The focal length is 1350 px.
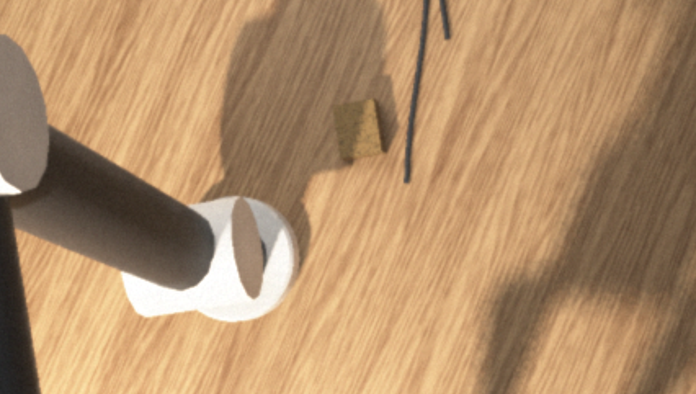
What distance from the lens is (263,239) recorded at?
5.147 feet

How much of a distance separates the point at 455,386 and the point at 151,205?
488 mm

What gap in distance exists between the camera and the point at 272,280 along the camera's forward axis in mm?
1564

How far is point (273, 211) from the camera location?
1572 millimetres

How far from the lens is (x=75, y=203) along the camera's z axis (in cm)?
108.2

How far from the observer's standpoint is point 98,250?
3.888ft

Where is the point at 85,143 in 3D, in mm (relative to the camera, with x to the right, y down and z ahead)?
(-315, -66, 1659)

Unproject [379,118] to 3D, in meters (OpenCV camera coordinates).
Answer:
(0.037, -0.091, 1.574)

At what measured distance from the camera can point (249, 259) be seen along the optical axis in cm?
143.1

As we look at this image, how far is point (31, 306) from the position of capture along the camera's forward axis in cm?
166.1

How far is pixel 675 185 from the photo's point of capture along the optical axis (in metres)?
1.506

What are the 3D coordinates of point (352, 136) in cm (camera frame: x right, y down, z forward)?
(0.5, -7.0, 156.0)

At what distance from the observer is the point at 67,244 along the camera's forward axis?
45.05 inches
